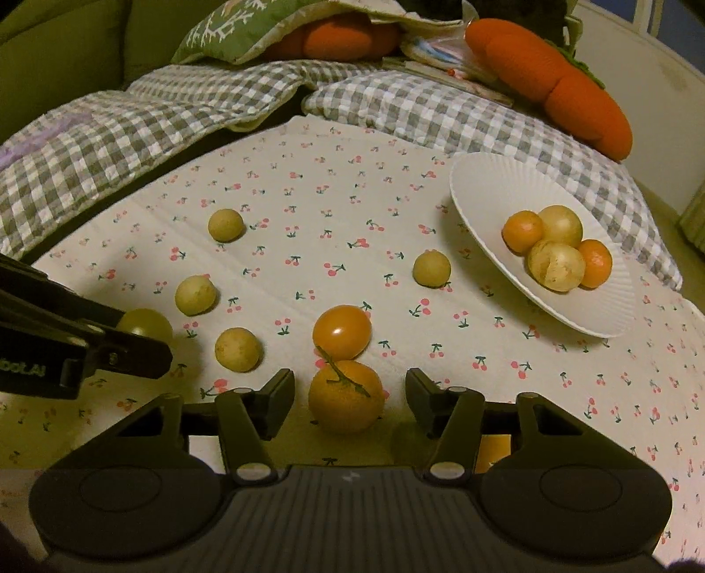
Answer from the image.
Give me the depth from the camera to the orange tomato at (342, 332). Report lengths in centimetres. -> Roughly 18.1 cm
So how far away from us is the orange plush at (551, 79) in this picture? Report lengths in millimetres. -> Roughly 340 mm
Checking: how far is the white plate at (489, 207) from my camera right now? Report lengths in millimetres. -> Roughly 272 mm
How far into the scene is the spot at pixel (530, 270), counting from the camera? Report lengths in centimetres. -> Roughly 24.2 cm
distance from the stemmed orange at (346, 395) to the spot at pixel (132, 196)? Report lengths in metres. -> Roughly 0.327 m
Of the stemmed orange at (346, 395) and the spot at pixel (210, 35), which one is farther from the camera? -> The spot at pixel (210, 35)
